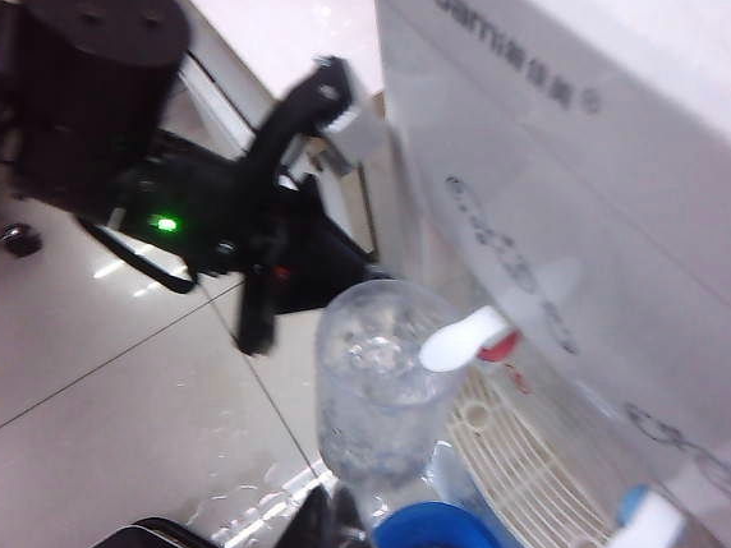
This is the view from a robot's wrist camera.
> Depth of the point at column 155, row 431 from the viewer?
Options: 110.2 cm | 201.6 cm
110.2 cm
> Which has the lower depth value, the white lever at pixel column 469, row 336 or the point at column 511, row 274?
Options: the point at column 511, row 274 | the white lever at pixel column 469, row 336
the point at column 511, row 274
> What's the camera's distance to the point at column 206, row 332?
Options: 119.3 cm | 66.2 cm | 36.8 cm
119.3 cm
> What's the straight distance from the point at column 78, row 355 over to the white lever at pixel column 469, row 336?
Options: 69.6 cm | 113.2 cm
113.2 cm
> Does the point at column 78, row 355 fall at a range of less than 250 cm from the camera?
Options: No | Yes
Yes
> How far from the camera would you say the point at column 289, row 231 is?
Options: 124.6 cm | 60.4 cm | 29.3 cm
29.3 cm
